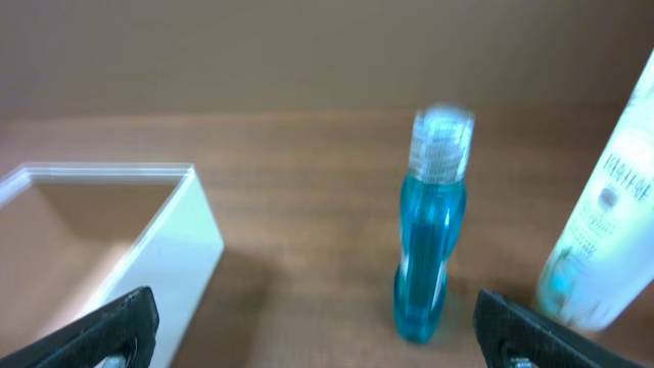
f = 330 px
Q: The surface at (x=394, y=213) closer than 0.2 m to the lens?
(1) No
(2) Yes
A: (1) No
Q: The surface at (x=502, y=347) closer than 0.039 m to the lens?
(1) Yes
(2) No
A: (2) No
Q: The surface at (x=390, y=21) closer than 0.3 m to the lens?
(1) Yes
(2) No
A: (2) No
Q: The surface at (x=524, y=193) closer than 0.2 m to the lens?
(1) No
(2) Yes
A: (1) No
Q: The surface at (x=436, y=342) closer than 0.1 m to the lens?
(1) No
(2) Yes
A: (1) No
